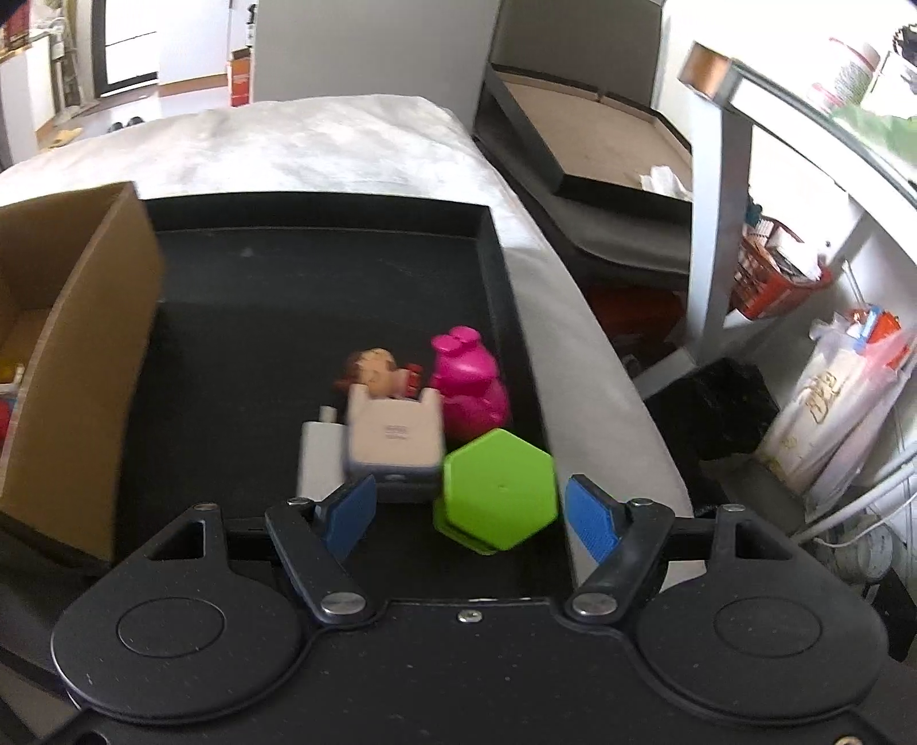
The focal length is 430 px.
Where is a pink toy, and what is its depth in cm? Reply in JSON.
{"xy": [466, 376], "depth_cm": 17.2}
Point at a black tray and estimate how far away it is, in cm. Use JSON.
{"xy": [278, 285], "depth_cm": 23.9}
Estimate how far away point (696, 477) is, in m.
0.457
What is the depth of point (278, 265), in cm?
24.9
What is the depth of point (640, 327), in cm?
57.9
